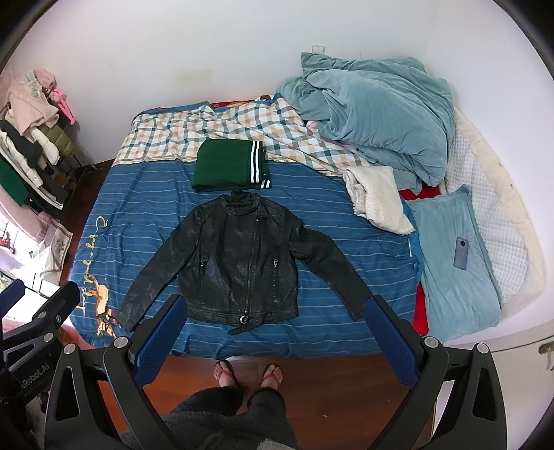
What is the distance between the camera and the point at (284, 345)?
Approximately 27 in.
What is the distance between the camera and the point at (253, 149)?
Approximately 39 in.
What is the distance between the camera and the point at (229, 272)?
Approximately 30 in.
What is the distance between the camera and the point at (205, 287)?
Approximately 29 in.
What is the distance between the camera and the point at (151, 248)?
Approximately 31 in.
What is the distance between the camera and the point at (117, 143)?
Approximately 56 in.
